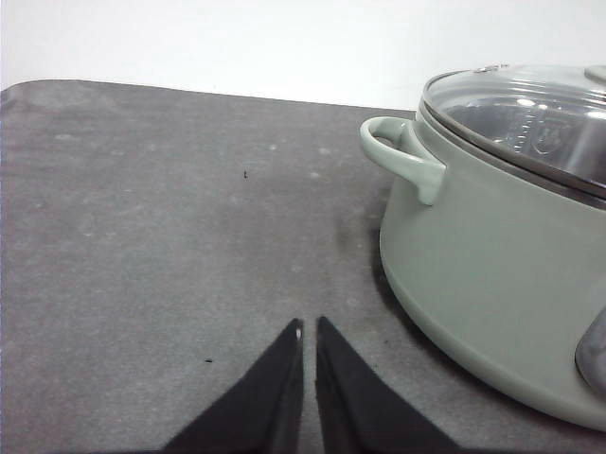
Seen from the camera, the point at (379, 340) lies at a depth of 28.5 centimeters.
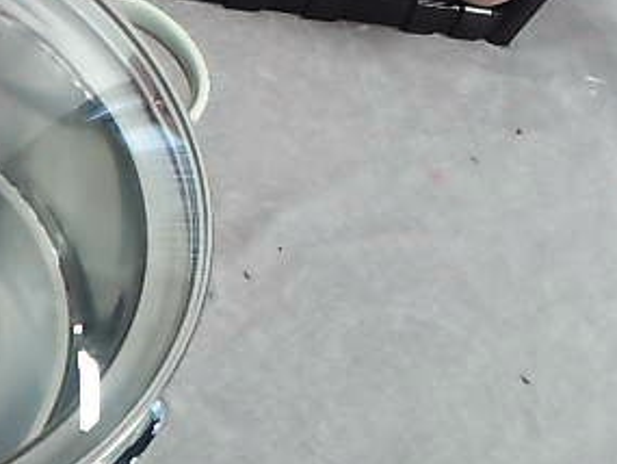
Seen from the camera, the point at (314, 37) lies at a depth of 62.2 centimeters.
